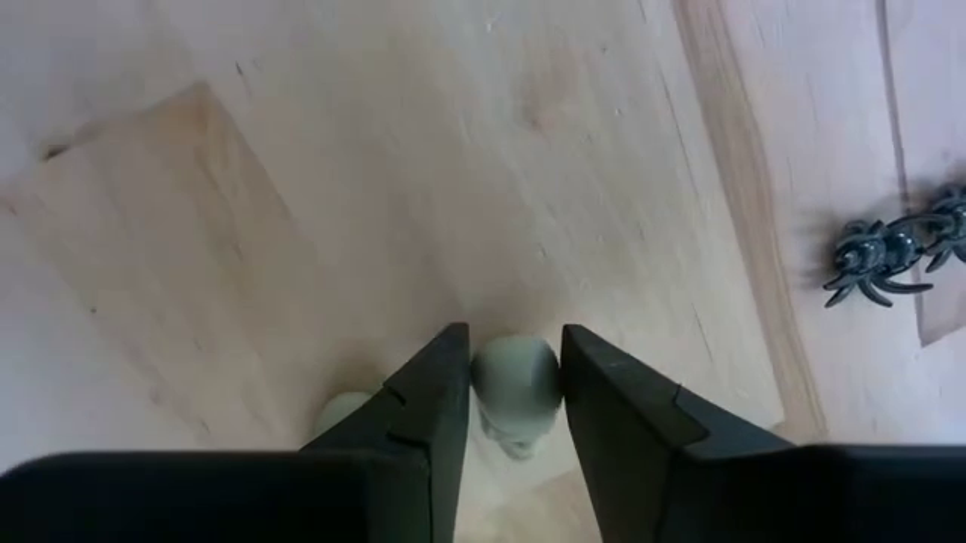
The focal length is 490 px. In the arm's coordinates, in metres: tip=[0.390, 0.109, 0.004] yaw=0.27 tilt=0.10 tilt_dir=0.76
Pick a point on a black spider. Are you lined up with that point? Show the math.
Black spider: pixel (947, 231)
Where the gripper would land: (526, 351)
Offset right in the picture ≈ 0.108 m
Offset up in the picture ≈ 0.023 m
Picture right, in the arm's axes = (cos(yaw), sin(yaw)) = (cos(0.27), sin(0.27)) = (0.964, 0.267)
Picture up, in the arm's axes = (-sin(yaw), cos(yaw)) = (-0.267, 0.964)
Move = offset right * picture right + offset up * picture up = 0.108 * (0.964, 0.267) + 0.023 * (-0.267, 0.964) = (0.098, 0.051) m
New position = tip + move = (0.390, 0.109) + (0.098, 0.051) = (0.488, 0.160) m
Length of the move = sqrt(0.098^2 + 0.051^2) = 0.110 m
Lined up (within 0.02 m)? 0.110 >= 0.02, so no
